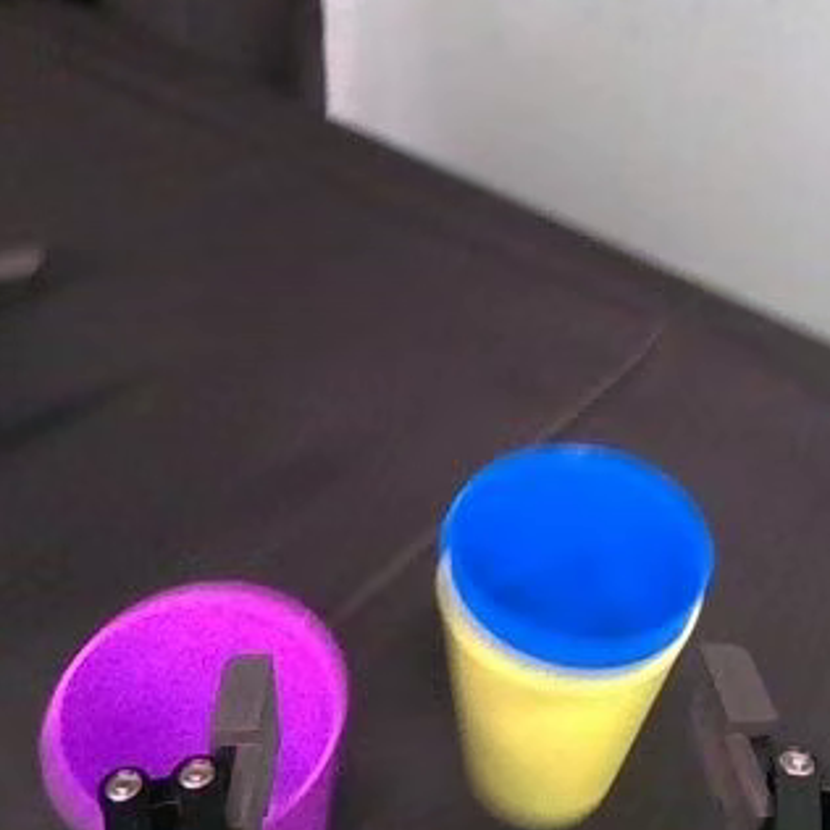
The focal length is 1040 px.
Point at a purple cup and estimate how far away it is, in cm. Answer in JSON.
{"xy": [132, 702], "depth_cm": 25.3}
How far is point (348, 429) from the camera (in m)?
0.418
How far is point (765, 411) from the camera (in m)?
0.430
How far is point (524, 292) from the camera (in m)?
0.494
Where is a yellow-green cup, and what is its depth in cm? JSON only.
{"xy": [576, 555], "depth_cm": 28.7}
